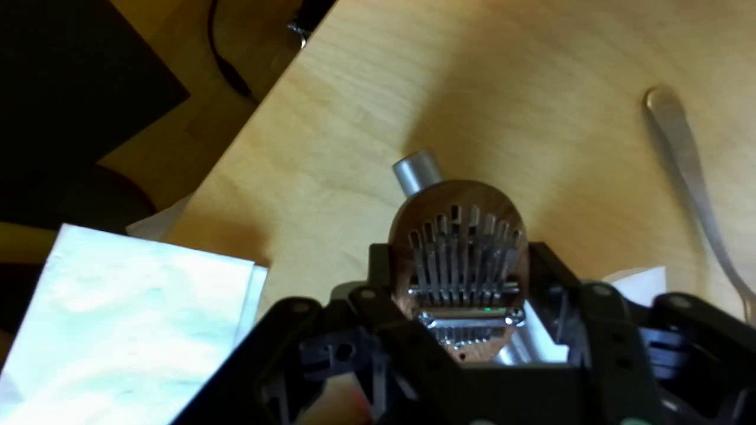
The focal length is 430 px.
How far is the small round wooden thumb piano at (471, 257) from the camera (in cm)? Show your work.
Actual size ≈ 5.0 cm
Opposite edges: (388, 257), (527, 257)
Size in pixels = 527 − 388 = 139 px
Depth = focal length × actual size ÷ size in pixels = 430 × 5.0 ÷ 139 = 15.5 cm
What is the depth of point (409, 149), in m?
0.235
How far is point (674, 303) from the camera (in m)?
0.115
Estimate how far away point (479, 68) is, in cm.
24.9
